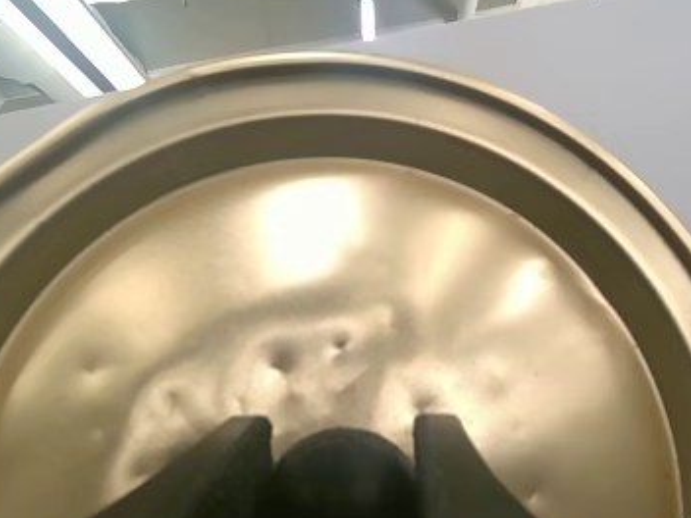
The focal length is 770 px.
**Question:** Checking: how far is the spot at pixel (642, 10) from my camera right now, in mm? No need to be exact.
**Answer:** 396 mm.

**Question:** What depth would a depth sensor at the camera report for the spot at pixel (648, 26), in mm? No need to be exact.
**Answer:** Roughly 392 mm from the viewpoint.

**Question:** Now find how far the spot at pixel (67, 26) is from the spot at pixel (536, 73). Answer in mm. No need to be exact.
**Answer:** That's roughly 2545 mm.

